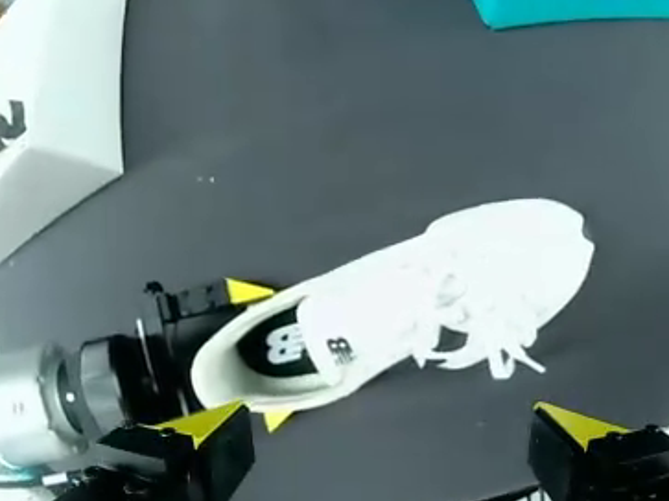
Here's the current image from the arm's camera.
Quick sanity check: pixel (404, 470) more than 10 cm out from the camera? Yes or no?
yes
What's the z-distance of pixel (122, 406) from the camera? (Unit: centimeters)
19.7 cm
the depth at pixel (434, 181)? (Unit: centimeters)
30.6 cm
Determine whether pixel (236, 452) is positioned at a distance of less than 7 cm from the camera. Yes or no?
no
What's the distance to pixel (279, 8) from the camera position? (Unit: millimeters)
359 mm
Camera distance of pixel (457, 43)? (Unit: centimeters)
31.0 cm
